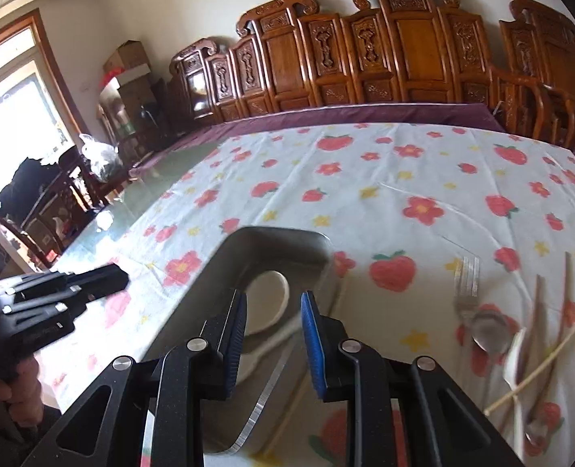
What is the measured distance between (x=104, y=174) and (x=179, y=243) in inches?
63.05

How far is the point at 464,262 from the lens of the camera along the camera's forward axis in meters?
0.21

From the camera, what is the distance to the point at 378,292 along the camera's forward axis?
22.5cm

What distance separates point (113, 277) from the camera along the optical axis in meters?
0.16

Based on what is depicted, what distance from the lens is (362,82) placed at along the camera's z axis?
99.0 centimetres

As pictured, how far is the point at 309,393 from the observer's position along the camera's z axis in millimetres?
172

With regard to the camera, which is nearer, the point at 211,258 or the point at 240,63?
the point at 211,258

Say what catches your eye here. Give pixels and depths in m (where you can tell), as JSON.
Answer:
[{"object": "fork", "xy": [467, 283], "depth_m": 0.196}, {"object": "metal spoon", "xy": [489, 330]}]

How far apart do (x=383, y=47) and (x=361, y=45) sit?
108 mm

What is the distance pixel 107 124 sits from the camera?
1.42 metres

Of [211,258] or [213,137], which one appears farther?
[213,137]

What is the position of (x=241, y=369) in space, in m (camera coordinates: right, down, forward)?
(-0.041, 0.126, 0.202)

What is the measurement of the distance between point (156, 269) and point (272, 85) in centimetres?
124.0

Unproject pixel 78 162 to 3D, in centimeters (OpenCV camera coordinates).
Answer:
(-108.3, -38.4, 92.1)

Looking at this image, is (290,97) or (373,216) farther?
(290,97)

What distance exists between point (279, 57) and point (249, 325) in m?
1.36

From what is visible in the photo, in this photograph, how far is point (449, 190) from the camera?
0.30 meters

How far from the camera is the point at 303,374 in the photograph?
18.5 centimetres
